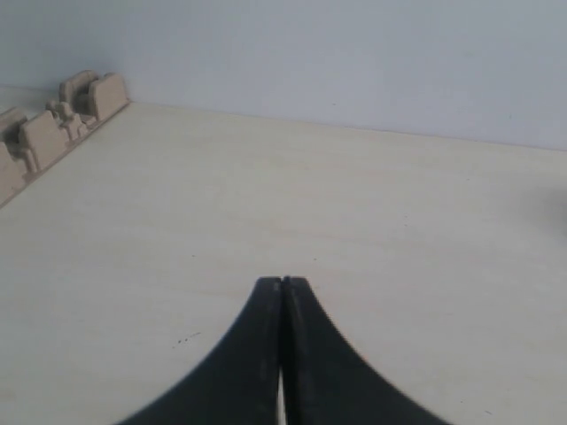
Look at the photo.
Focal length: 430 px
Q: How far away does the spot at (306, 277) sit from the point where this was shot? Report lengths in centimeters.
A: ~39.9 centimeters
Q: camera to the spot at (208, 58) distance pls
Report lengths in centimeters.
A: ~66.8 centimeters
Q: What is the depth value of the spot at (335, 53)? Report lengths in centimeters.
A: ~63.5 centimeters
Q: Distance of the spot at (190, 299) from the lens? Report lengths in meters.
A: ~0.369 meters
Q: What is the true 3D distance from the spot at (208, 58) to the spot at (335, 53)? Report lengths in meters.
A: ~0.192 meters
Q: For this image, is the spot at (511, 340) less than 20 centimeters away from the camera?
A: No
